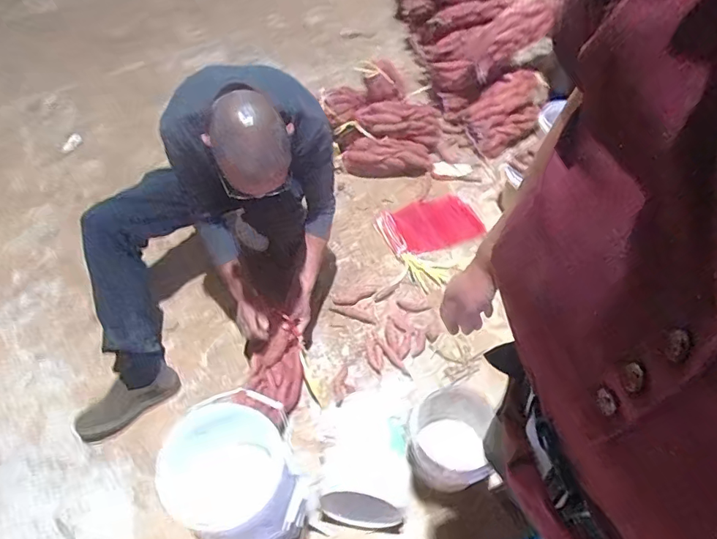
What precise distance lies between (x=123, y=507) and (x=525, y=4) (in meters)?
2.278

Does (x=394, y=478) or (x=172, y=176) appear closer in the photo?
(x=394, y=478)

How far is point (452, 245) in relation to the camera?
1726mm

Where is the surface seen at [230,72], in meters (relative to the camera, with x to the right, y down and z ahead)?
(-0.297, -0.459, 1.144)

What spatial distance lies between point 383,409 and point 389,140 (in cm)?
106.1

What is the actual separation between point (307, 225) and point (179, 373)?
0.569 m

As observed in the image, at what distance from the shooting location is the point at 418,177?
1942mm

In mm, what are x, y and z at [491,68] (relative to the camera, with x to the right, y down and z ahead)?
(514, -778, 1903)

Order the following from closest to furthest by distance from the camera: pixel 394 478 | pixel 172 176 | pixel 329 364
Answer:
pixel 394 478 < pixel 172 176 < pixel 329 364

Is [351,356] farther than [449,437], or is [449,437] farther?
[351,356]

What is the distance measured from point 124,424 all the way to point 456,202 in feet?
4.331

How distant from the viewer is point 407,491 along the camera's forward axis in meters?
1.153

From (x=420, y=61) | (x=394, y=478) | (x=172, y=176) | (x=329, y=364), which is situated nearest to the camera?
(x=394, y=478)

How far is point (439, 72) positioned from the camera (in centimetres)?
205.5

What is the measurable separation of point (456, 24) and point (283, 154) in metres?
1.336

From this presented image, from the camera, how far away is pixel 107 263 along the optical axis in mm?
1400

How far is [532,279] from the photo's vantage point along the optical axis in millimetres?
276

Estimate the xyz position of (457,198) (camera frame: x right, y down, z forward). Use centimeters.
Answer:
(37.3, -26.6, 185.0)

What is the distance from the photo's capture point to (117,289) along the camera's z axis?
1.469m

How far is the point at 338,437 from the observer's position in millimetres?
1290

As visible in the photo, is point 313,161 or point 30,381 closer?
point 313,161

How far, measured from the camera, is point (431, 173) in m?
1.948

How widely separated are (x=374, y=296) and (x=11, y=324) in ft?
3.769
